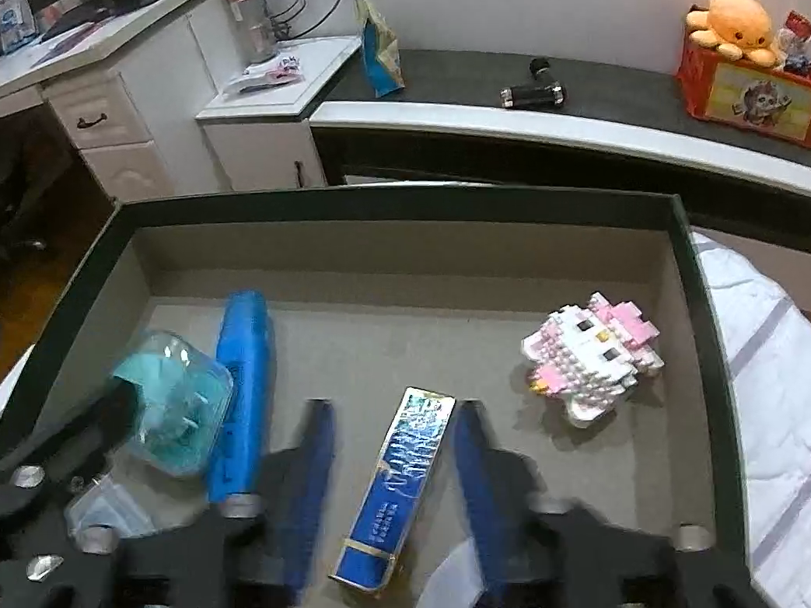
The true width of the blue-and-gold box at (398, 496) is 19 mm.
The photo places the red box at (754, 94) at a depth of 689 mm.
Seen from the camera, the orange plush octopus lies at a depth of 616 mm.
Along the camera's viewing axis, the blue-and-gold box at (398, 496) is 155 mm out.
